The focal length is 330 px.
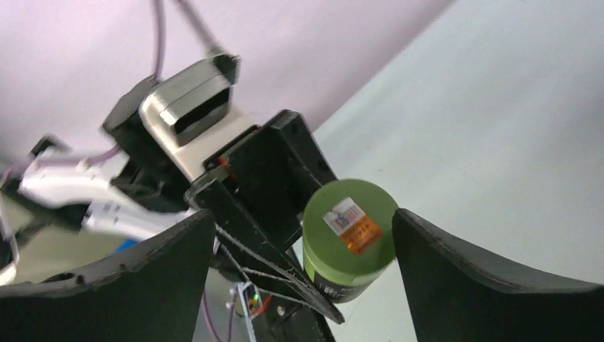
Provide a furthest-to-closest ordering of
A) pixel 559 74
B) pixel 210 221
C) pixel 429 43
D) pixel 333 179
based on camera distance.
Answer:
pixel 429 43 > pixel 559 74 > pixel 333 179 > pixel 210 221

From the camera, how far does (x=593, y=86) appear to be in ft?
1.51

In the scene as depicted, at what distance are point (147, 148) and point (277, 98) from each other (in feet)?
1.77

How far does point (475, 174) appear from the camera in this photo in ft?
1.61

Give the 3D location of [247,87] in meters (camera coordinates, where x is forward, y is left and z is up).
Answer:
(0.745, 0.123, 0.186)

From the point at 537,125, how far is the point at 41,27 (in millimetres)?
824

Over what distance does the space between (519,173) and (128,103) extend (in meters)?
0.48

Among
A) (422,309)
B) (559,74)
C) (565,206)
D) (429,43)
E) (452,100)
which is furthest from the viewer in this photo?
(429,43)

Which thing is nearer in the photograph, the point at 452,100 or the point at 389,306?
the point at 389,306

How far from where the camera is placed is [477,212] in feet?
1.50

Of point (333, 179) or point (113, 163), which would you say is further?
point (113, 163)

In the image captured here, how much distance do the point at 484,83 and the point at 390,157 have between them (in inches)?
8.13

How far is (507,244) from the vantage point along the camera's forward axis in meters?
0.41

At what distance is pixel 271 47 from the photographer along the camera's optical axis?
0.72 m

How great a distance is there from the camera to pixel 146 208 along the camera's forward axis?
0.33 m

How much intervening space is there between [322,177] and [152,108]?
4.65 inches

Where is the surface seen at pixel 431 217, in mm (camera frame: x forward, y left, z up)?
(494, -196, -70)

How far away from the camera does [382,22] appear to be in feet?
2.52

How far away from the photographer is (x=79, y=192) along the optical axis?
384 mm

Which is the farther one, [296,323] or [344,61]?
[344,61]

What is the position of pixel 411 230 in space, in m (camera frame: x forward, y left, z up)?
(0.122, -0.041, -0.022)

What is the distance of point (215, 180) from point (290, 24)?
59.4 centimetres

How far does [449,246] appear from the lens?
9.7cm
